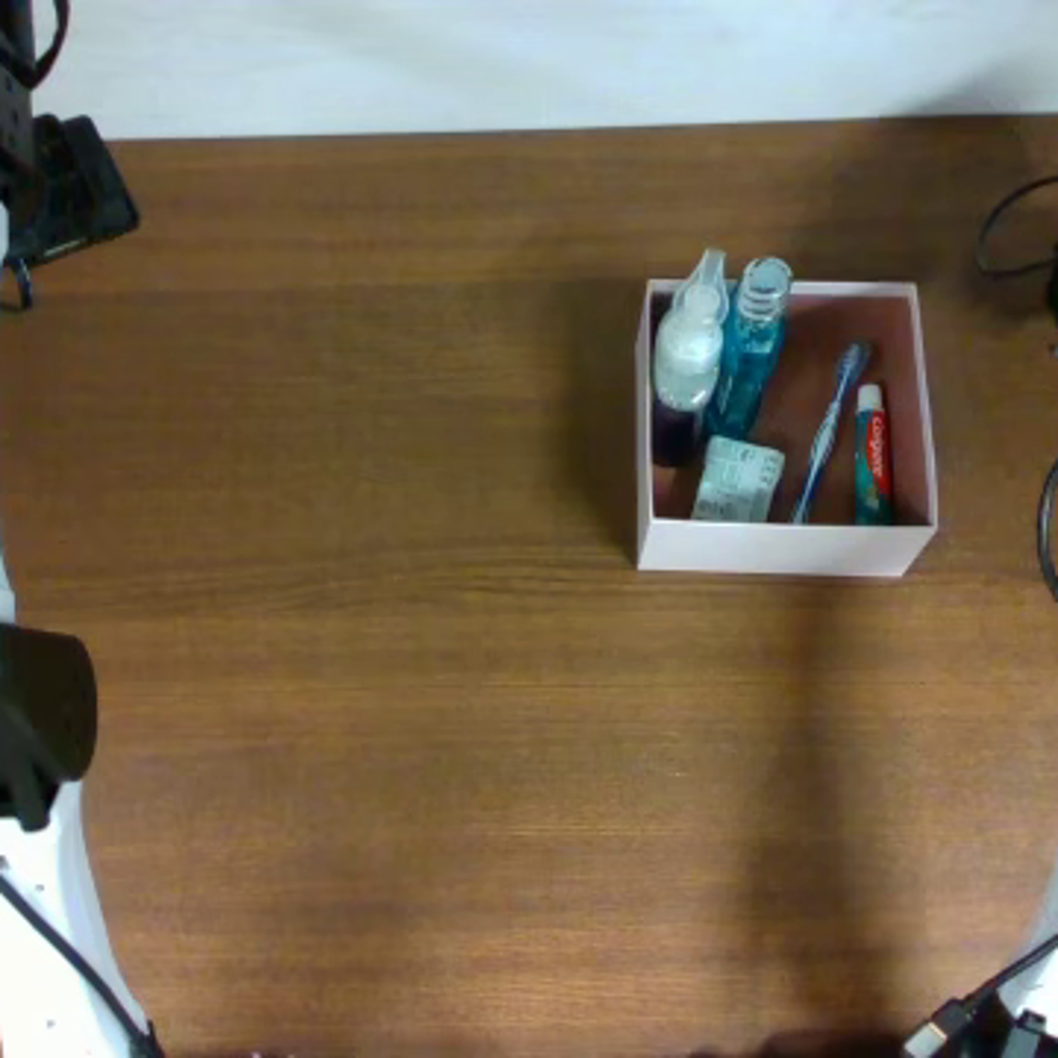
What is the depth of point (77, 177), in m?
0.711
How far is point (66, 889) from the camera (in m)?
0.610
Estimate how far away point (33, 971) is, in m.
0.611
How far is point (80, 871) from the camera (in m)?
0.635
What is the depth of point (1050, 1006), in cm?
68.2
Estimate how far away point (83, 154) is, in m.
0.738
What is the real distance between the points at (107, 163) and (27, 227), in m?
0.086
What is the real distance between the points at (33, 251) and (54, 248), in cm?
1.0
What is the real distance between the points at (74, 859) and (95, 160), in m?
0.373
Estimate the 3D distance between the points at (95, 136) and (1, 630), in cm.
36.0
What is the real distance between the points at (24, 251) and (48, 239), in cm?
1.4
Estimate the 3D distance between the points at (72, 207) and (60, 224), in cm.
1.1
